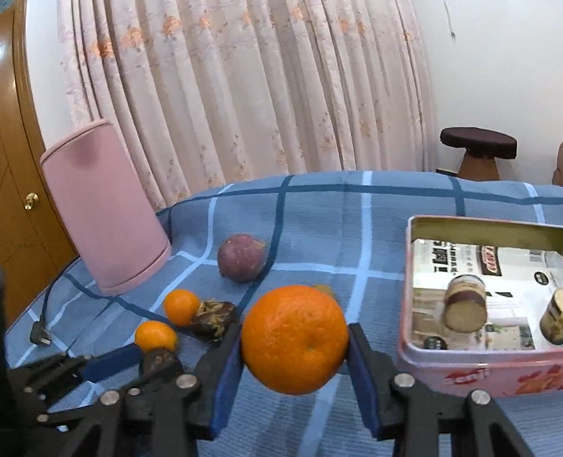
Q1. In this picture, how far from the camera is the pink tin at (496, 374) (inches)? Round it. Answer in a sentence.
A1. From the lens, the pink tin at (496, 374) is about 4 in away.

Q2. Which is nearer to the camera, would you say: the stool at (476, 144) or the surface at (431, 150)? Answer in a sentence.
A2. Of the stool at (476, 144) and the surface at (431, 150), the one in front from the camera's view is the stool at (476, 144).

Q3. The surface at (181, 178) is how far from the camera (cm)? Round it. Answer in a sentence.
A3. From the viewpoint of this photo, the surface at (181, 178) is 95 cm away.

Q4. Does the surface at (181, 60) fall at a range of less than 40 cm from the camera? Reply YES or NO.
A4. NO

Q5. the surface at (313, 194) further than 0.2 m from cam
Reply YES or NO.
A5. YES

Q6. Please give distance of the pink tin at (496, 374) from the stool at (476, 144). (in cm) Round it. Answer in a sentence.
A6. The direct distance between the pink tin at (496, 374) and the stool at (476, 144) works out to 190 cm.

